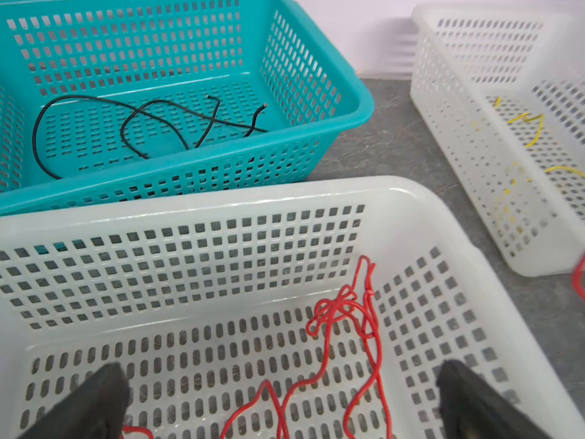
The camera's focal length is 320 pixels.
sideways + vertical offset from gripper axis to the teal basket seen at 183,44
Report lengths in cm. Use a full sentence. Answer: The in-plane displacement from the gripper axis to the teal basket seen at 183,44 amounts to 11.1 centimetres left and 7.6 centimetres up.
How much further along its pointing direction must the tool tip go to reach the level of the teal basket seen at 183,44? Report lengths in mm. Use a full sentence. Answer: The remaining forward travel before the fingers are even with the teal basket seen at 183,44 is 381 millimetres.
